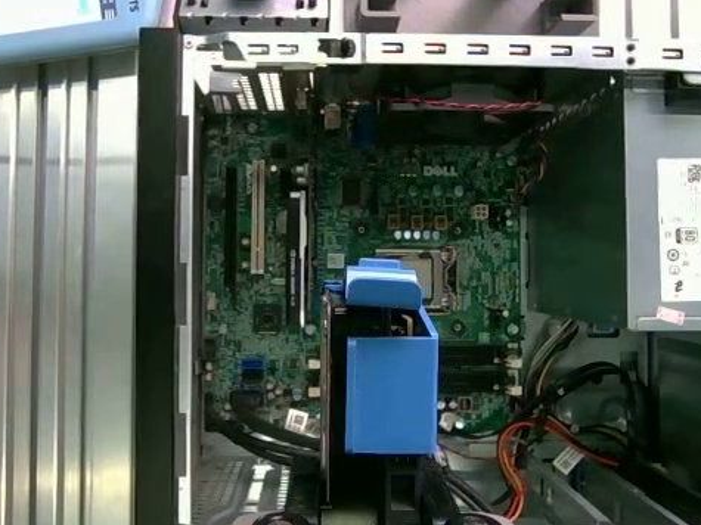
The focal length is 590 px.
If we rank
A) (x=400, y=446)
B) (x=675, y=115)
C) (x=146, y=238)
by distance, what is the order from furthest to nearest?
(x=675, y=115) > (x=146, y=238) > (x=400, y=446)

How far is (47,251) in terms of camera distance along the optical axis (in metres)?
0.451

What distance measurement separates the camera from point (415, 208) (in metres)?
0.452

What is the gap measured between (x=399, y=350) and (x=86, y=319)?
1.293ft

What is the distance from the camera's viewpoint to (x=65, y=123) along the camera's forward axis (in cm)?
45.2

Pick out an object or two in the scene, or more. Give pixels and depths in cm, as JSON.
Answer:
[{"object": "motherboard", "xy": [347, 230], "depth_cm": 44.9}]

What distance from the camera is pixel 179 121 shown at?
29.2 centimetres

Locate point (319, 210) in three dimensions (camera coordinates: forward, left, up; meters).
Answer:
(0.448, 0.024, 0.040)

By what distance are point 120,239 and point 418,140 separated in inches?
9.59

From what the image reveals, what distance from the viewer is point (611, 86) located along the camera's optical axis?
0.332 m

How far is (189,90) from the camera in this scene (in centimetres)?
29.6

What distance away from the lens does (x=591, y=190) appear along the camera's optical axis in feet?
1.180

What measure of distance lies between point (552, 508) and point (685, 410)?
4.80 inches

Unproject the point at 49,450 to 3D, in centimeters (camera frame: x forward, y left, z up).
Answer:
(45.0, 23.6, -14.8)

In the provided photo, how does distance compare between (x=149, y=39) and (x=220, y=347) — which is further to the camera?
(x=220, y=347)

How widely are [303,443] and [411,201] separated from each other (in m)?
0.196

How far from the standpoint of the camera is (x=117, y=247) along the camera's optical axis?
17.85 inches

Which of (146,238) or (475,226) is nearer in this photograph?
(146,238)
